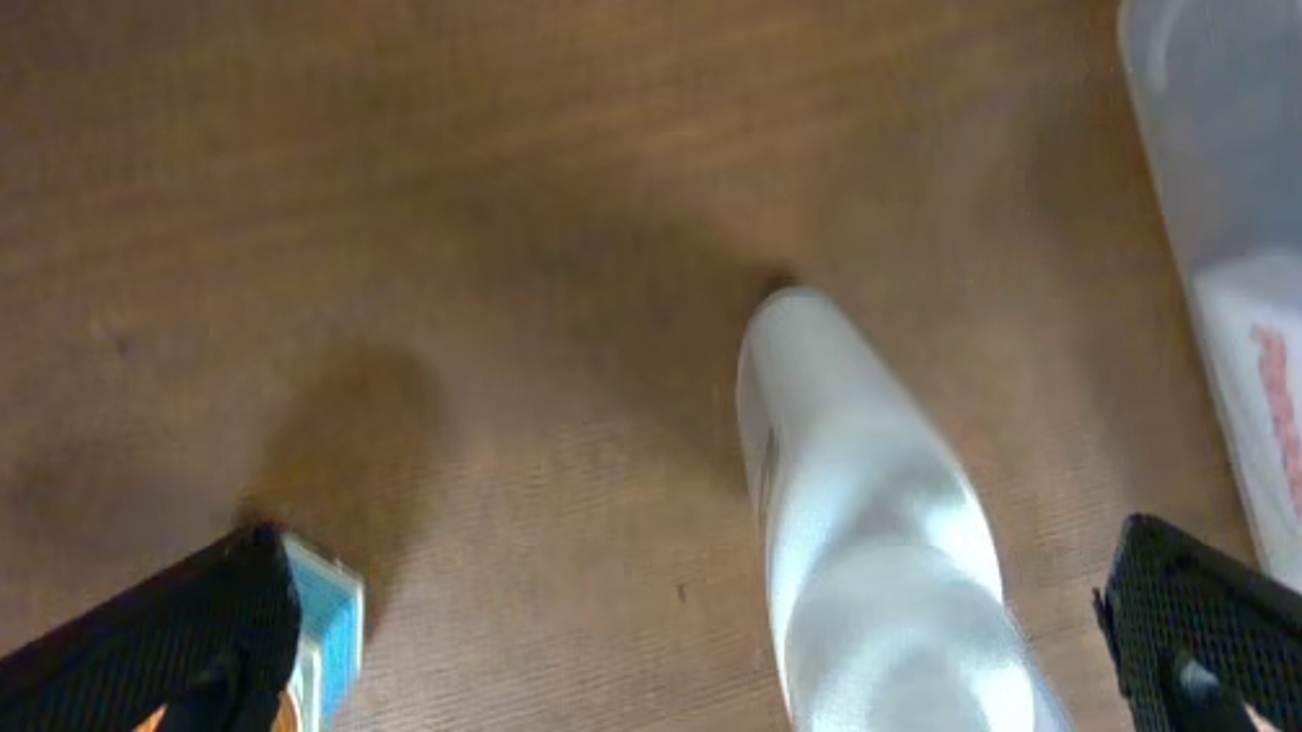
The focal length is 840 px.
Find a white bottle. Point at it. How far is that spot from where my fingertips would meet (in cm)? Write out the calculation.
Where the fingertips would meet: at (703, 565), depth ≈ 9.5 cm
White bottle: at (904, 658), depth ≈ 9.0 cm
Forward = object depth - fingertip depth = 9.0 - 9.5 = -0.5 cm
Right of the fingertips ≈ 2.2 cm
Down from the fingertips ≈ 0.8 cm
Straight-line distance = sqrt(forward^2 + right^2 + down^2) = sqrt((-0.5)^2 + 2.2^2 + 0.8^2) = 2.4 cm
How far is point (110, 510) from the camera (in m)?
0.206
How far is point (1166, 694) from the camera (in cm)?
8.5
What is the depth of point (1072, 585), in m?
0.216
